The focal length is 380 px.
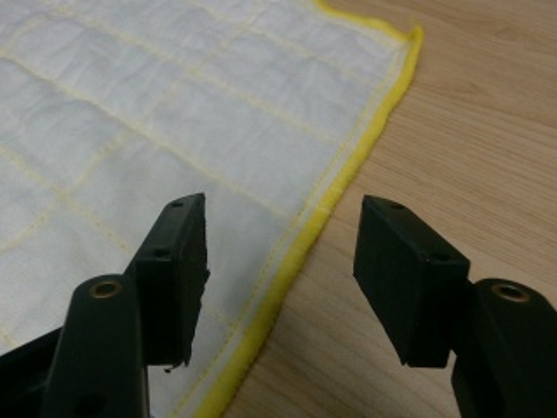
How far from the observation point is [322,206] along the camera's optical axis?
15.6 cm

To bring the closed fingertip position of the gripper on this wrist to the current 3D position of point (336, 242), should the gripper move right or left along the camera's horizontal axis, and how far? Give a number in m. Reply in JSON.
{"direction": "right", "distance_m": 0.023}

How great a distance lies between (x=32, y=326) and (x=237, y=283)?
2.74 inches

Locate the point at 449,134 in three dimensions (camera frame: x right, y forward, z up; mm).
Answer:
(80, 184, 35)

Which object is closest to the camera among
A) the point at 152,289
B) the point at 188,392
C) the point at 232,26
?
the point at 152,289

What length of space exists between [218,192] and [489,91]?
0.152m

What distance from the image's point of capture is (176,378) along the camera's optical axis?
4.58 inches

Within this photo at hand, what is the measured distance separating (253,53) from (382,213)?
0.483 feet

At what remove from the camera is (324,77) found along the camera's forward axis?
0.198 m

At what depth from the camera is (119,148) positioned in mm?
160

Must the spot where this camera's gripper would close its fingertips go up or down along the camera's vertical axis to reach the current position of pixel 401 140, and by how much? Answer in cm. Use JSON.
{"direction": "up", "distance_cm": 3.8}

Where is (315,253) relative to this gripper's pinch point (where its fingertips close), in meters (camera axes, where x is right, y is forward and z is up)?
(0.015, 0.032, -0.010)

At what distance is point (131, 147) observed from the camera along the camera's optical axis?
16.1 centimetres

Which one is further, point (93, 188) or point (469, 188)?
point (469, 188)

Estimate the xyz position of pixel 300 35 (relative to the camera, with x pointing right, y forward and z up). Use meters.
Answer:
(0.012, 0.214, 0.097)

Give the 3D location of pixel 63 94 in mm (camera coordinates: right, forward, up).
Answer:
(-103, 173, 55)

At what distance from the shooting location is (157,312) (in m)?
0.068

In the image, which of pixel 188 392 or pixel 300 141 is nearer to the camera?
pixel 188 392

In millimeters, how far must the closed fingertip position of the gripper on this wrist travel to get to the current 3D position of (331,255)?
40

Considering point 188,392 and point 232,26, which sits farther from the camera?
point 232,26

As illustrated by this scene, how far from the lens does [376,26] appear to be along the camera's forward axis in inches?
8.82

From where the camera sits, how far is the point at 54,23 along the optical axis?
7.93 inches

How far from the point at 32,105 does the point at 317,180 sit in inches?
5.38

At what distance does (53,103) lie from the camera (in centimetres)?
16.9

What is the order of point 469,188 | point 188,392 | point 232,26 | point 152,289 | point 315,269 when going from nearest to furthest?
1. point 152,289
2. point 188,392
3. point 315,269
4. point 469,188
5. point 232,26

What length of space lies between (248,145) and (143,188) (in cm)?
4.9

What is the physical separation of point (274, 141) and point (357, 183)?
0.041 metres
